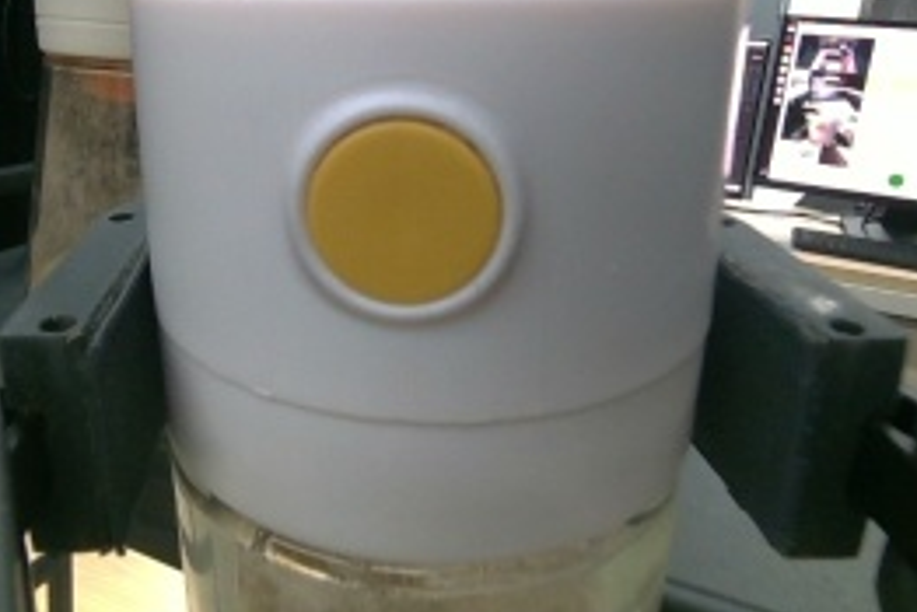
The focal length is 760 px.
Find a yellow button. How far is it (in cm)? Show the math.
Position in the image: (400, 187)
Endpoints: (306, 211), (498, 211)
Size in pixels = 498 - 306 = 192 px
Real size ≈ 1.3 cm
Depth = focal length × real size / size in pixels = 760 × 1.3 / 192 = 5.1 cm
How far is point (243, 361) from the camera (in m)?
0.061
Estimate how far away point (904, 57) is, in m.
1.449
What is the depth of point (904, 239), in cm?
146.4
